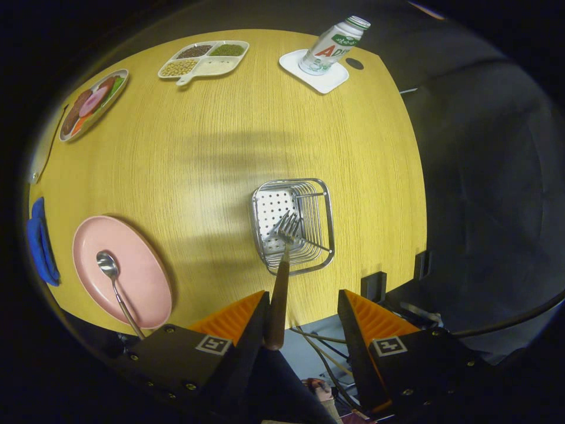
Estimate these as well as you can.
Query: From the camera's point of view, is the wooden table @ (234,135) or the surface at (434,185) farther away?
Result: the surface at (434,185)
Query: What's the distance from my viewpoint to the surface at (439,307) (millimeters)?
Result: 718 millimeters
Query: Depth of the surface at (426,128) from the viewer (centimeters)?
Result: 53.5 centimeters
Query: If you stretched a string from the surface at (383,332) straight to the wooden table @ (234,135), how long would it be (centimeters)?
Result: 31.0 centimeters
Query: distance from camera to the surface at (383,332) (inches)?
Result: 2.8 inches
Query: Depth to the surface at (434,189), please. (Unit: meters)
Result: 0.633 meters
